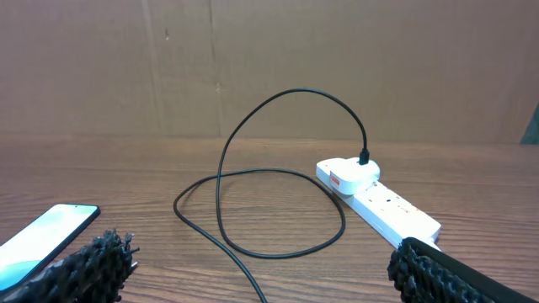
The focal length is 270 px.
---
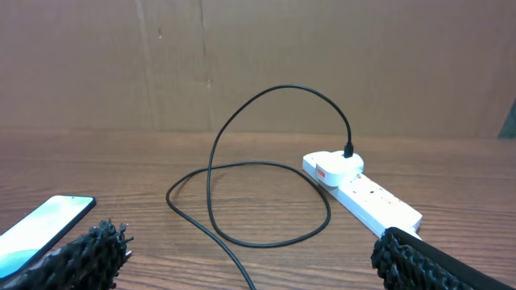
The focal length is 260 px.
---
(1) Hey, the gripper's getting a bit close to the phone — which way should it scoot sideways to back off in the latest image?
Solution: right
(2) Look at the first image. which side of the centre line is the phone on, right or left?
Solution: left
